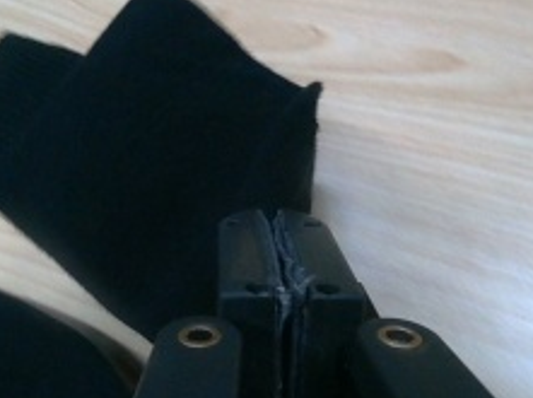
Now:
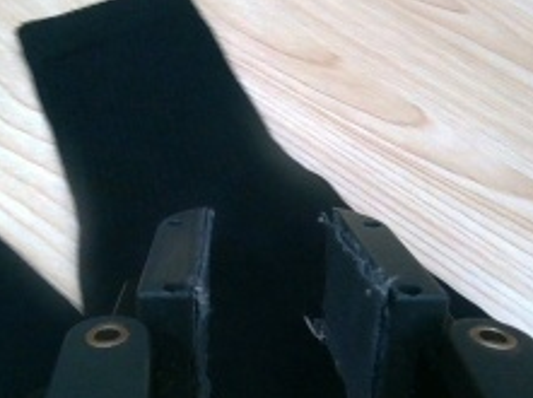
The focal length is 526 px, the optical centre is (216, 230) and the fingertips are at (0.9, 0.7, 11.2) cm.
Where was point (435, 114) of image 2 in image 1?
[330, 26]
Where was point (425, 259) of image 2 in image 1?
[351, 162]
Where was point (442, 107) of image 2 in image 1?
[335, 17]
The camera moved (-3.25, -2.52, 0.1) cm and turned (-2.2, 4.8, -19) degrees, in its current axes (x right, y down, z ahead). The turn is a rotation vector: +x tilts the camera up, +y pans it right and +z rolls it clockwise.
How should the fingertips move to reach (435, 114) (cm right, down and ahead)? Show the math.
Match in image 1: (330, 26)
Lens distortion: small
With the camera's turn undone = (330, 26) rotated by (2.2, -4.8, 19) degrees = (349, 48)
Parallax in x = 349 - 435 = -86 px
Pixels from centre = 349 - 216 = 133 px
Depth = (focal length × move right - pixels from centre × move ahead) / parallax = (526 × (-3.25) - 133 × 0.1) / (-86) = (-1709.5 - 13.3) / (-86) = -1722.8 / (-86) = 20.0 cm
Right of the camera = (x - centre x) × depth / focal length = (435 - 216) × 20.0 / 526 = 8.3 cm
Down from the camera = (y - centre y) × depth / focal length = (114 - 230) × 20.0 / 526 = -4.4 cm
From the fingertips = (right, down, depth) - fingertips = (8.3, -4.4, 20.0) - (0.9, 0.7, 11.2) = (7.4, -5.1, 8.8) cm
Between the fingers? no
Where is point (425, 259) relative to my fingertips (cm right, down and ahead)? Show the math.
Match in image 1: (351, 162)
Lens distortion: small
With the camera's turn undone = (351, 162) rotated by (2.2, -4.8, 19) degrees = (324, 183)
Parallax in x = 324 - 425 = -101 px
Pixels from centre = 324 - 216 = 108 px
Depth = (focal length × move right - pixels from centre × move ahead) / parallax = (526 × (-3.25) - 108 × 0.1) / (-101) = (-1709.5 - 10.8) / (-101) = -1720.3 / (-101) = 17.0 cm
Right of the camera = (x - centre x) × depth / focal length = (425 - 216) × 17.0 / 526 = 6.8 cm
Down from the camera = (y - centre y) × depth / focal length = (259 - 230) × 17.0 / 526 = 0.9 cm
From the fingertips = (right, down, depth) - fingertips = (6.8, 0.9, 17.0) - (0.9, 0.7, 11.2) = (5.9, 0.2, 5.8) cm
Between the fingers? no
